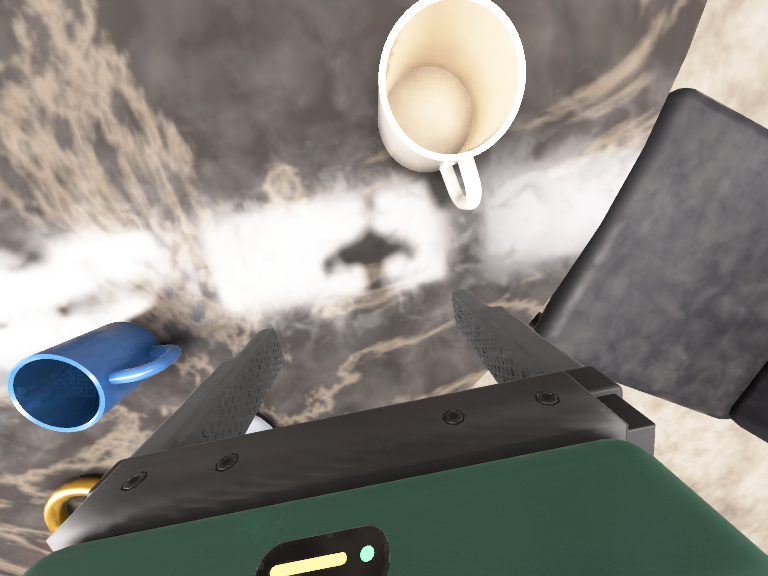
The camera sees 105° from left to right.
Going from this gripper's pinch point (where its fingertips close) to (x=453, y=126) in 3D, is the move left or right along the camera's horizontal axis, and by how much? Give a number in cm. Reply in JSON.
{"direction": "right", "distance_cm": 7.1}

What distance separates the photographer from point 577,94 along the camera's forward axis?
0.857 ft

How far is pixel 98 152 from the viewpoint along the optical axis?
0.834 feet

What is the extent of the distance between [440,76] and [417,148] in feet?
0.363

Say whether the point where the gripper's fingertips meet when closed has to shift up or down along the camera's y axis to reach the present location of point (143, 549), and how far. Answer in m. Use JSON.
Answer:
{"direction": "down", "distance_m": 0.018}

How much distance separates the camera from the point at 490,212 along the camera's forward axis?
0.284m

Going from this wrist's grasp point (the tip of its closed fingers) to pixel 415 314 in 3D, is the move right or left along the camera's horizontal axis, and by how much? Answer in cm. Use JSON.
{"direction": "right", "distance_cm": 4.4}

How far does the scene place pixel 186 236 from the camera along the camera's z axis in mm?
276

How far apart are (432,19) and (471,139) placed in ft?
0.286

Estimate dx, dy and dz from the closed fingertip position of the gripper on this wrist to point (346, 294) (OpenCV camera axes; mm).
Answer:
(-27, -18, 115)

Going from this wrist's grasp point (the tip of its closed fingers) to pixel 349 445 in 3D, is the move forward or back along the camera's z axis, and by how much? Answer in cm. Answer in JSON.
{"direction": "back", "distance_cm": 12.1}

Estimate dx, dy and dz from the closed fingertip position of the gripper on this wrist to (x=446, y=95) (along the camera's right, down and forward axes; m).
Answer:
(0.064, -0.188, 0.067)

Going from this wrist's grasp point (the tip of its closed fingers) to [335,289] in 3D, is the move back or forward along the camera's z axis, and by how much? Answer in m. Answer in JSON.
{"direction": "forward", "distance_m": 0.113}

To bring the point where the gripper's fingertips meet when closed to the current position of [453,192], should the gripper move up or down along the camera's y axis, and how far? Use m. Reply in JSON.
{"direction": "up", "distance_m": 0.105}

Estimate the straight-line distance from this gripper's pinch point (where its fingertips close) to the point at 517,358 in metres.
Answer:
0.101

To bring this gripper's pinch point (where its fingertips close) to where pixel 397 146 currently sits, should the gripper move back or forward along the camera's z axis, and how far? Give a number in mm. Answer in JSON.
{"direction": "forward", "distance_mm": 26}

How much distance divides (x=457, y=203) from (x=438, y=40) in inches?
4.44

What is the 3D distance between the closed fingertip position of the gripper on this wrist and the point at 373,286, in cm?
11.7

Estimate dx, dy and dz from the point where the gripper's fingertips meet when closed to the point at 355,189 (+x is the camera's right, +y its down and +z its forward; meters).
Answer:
(-0.016, -0.116, 0.089)

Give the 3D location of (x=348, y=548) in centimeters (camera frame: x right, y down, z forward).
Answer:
(-0.5, 3.7, 4.2)
